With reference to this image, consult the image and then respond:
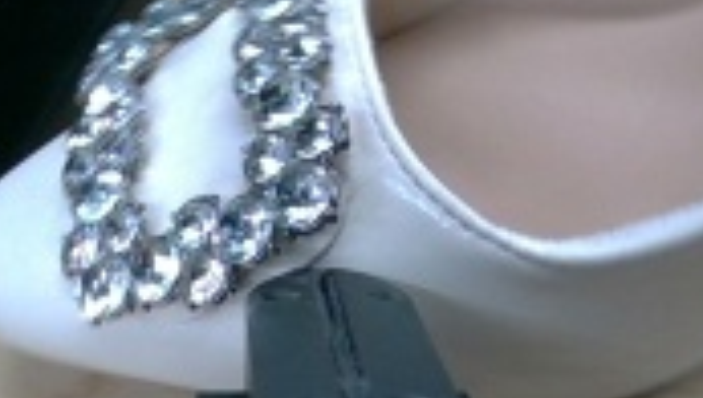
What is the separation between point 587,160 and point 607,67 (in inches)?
0.92

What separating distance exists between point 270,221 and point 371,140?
0.045 ft

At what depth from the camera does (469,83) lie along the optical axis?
15.4 cm

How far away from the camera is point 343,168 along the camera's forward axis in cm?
9.6

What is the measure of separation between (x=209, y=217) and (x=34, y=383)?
58 mm

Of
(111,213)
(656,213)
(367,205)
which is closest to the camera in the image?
(367,205)

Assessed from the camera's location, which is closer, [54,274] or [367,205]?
[367,205]

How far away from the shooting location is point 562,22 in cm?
16.0

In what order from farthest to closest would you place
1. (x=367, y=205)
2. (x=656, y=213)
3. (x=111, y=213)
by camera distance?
(x=656, y=213) > (x=111, y=213) > (x=367, y=205)

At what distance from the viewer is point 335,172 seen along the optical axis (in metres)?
0.095

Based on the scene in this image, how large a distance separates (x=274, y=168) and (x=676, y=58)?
86 millimetres

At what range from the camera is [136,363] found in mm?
114

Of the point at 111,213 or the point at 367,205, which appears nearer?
the point at 367,205

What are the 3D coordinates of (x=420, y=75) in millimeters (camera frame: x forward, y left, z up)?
(155, -11, 21)

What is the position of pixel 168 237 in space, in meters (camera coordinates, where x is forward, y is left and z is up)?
(0.114, 0.024, -0.005)

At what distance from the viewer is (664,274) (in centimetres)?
11.0

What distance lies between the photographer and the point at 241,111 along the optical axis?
0.109 m

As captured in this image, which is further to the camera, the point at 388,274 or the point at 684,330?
the point at 684,330

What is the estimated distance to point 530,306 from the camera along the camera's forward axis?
9.6 cm

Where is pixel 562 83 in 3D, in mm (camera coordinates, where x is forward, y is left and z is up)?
(152, -34, 18)

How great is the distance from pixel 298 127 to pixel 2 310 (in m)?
0.060

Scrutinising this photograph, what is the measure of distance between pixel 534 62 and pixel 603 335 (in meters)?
0.068

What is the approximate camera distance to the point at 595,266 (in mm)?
92
